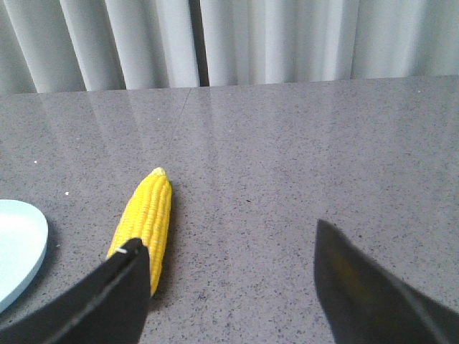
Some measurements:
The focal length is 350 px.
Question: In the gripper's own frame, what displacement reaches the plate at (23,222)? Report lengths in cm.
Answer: Left: 23.4 cm; down: 13.1 cm; forward: 25.2 cm.

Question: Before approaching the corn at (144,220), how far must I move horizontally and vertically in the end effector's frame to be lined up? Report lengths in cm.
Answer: Left: 8.3 cm; down: 9.7 cm.

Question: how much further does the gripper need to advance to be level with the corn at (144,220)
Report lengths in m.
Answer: 0.197 m.

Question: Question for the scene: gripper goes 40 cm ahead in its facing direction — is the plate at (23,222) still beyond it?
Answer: No.

